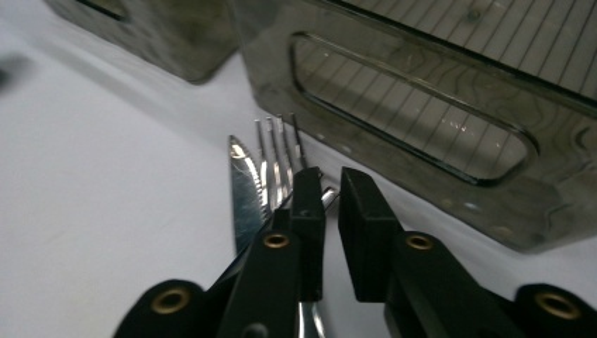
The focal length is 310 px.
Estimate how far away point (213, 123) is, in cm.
16.5
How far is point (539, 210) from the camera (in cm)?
9.8
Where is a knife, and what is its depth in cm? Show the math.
Position in the image: (249, 211)
Edges: (232, 194), (262, 191)
Size in pixels = sqrt((262 - 232)**2 + (194 - 191)**2) = 30 px
Physical size ~ 1.4 cm
Distance = focal length * physical size / size in pixels = 310 * 1.4 / 30 = 14.5 cm
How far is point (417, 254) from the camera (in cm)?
6.3
